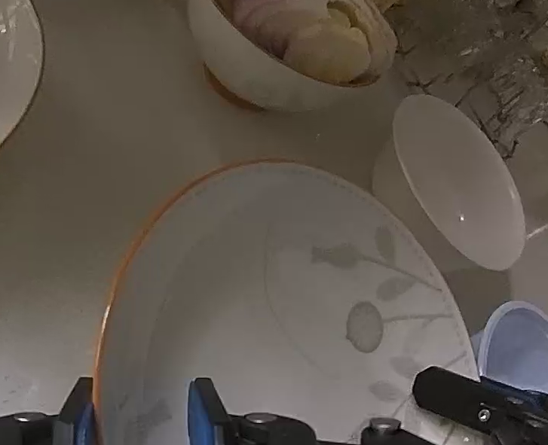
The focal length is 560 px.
- camera-to-point at (427, 340) distance (centimeters): 24
- camera-to-point at (532, 223) distance (centimeters): 45
- camera-to-point at (409, 145) distance (centimeters): 34
- camera-to-point at (258, 390) distance (centimeters): 20
- camera-to-point at (378, 333) distance (centimeters): 23
- camera-to-point at (426, 224) distance (centimeters): 30
- spatial distance the point at (154, 83) to the point at (409, 145) (centimeters): 16
